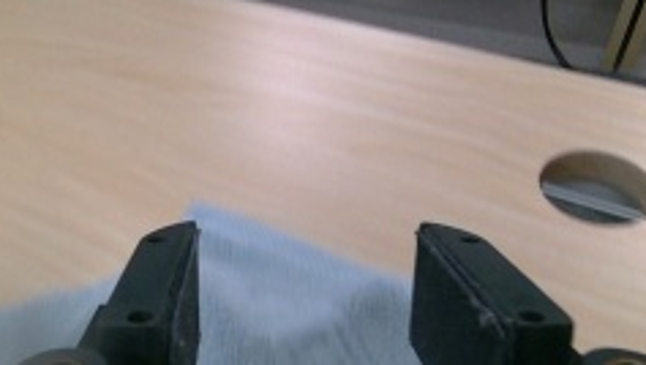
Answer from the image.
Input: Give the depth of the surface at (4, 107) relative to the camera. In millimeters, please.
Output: Estimated at 367 millimeters.
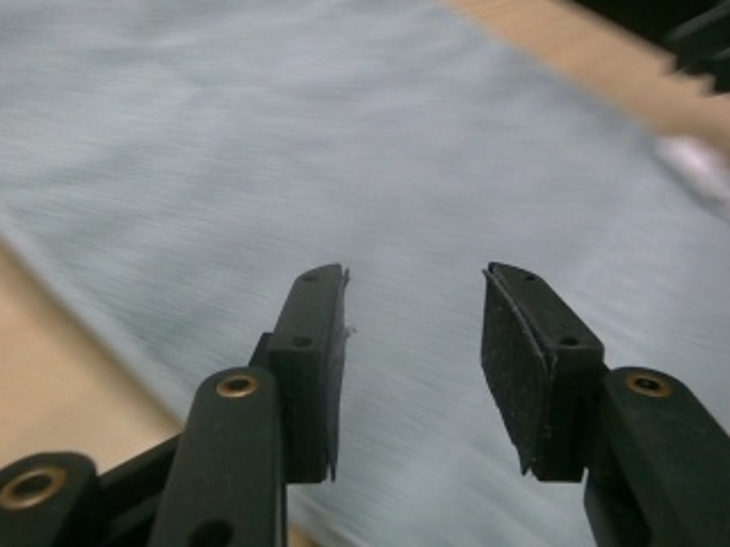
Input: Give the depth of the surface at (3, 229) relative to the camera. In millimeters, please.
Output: Estimated at 167 millimeters.
